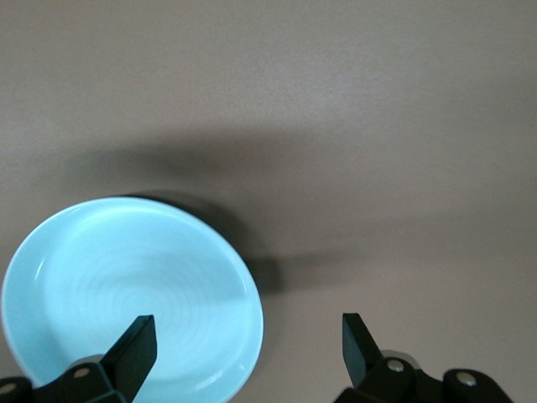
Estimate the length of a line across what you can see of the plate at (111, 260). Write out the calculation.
Actual span ≈ 18.5 cm
Edges: (6, 275), (262, 323)
Apparent span = √((262 - 6)² + (323 - 275)²) = 260 px
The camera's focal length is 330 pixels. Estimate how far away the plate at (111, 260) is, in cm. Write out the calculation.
Distance = focal length × actual span / apparent span = 330 × 18.5 / 260 = 23.5 cm
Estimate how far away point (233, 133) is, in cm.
22.5
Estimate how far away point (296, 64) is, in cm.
21.5
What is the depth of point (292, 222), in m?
0.24
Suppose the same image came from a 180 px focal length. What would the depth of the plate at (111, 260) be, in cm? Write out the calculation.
Distance = focal length × actual span / apparent span = 180 × 18.5 / 260 = 12.8 cm
